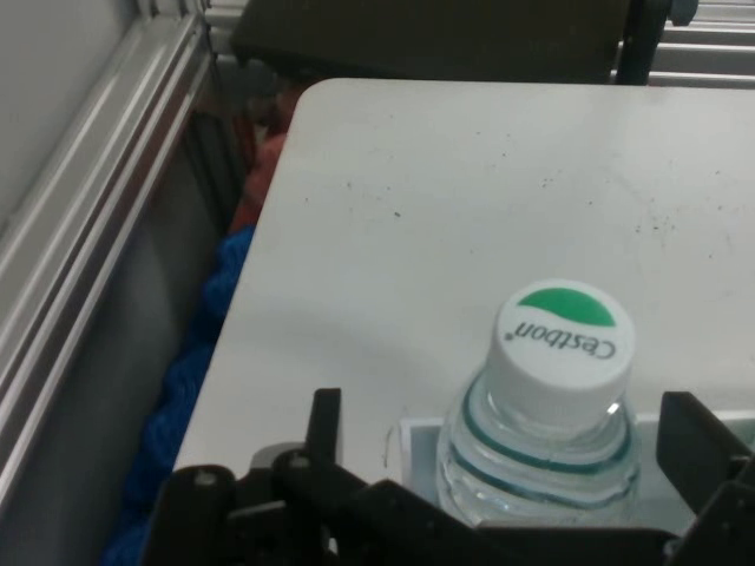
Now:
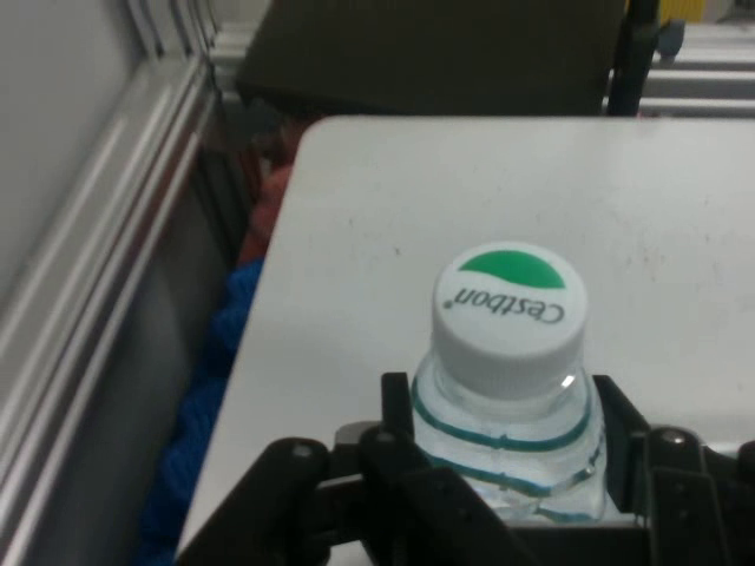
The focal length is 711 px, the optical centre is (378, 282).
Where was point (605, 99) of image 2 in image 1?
[614, 70]
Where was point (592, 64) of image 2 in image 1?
[601, 33]
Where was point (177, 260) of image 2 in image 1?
[167, 226]
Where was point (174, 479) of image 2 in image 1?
[160, 447]
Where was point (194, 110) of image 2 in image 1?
[187, 70]
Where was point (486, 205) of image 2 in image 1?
[490, 172]
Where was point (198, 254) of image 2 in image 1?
[189, 221]
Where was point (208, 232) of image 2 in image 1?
[199, 200]
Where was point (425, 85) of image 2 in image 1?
[428, 49]
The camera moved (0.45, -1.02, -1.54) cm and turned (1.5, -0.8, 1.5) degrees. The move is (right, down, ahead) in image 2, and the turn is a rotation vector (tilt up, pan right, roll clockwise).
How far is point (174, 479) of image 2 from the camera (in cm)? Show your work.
In image 1: (160, 447)
Lens distortion: small
Without the rotation = (160, 447) rotated by (-1.5, 0.8, -1.5) degrees = (174, 472)
Parallax in y = 472 - 479 = -7 px, too small to triangulate
Estimated depth ≈ 59.8 cm
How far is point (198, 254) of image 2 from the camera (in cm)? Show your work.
In image 1: (189, 221)
Lens distortion: small
Without the rotation = (189, 221) rotated by (-1.5, 0.8, -1.5) degrees = (199, 245)
Parallax in y = 245 - 254 = -9 px, too small to triangulate
Estimated depth ≈ 86.8 cm
